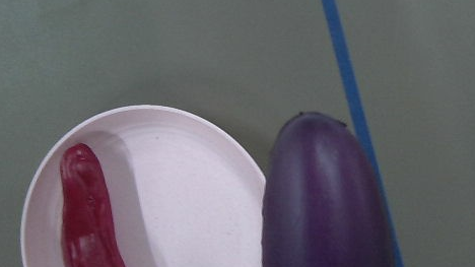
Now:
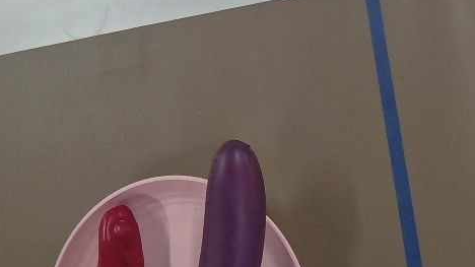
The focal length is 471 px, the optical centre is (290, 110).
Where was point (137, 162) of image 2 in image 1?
[91, 101]
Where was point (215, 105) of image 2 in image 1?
[162, 35]
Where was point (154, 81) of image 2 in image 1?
[97, 18]
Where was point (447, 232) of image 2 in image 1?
[394, 132]
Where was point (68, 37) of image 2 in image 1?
out of view
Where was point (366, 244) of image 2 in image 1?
hidden
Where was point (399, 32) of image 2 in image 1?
out of view
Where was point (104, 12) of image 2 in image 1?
out of view
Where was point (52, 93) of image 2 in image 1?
out of view
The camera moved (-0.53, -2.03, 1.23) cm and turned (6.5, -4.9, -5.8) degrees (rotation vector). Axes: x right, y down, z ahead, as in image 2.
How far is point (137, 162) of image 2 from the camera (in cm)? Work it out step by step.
In image 1: (91, 101)
Lens distortion: small
Corrected for the turn = (91, 101) rotated by (-6.5, 4.9, 5.8) degrees = (136, 136)
Parallax in y = 136 − 162 = -26 px
Pixels from centre = 136 − 110 = 26 px
Depth = (focal length × move down − pixels from centre × move ahead) ÷ parallax = (471 × (-2.03) − 26 × 1.23) ÷ (-26) = (-956.13 − 31.98) ÷ (-26) = -988.11 ÷ (-26) = 38.0 cm
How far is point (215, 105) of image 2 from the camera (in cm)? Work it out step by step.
In image 1: (162, 35)
Lens distortion: small
Corrected for the turn = (162, 35) rotated by (-6.5, 4.9, 5.8) degrees = (211, 80)
Parallax in y = 80 − 105 = -25 px
Pixels from centre = 80 − 110 = -30 px
Depth = (focal length × move down − pixels from centre × move ahead) ÷ parallax = (471 × (-2.03) − (-30) × 1.23) ÷ (-25) = (-956.13 − (-36.9)) ÷ (-25) = -919.23 ÷ (-25) = 36.8 cm
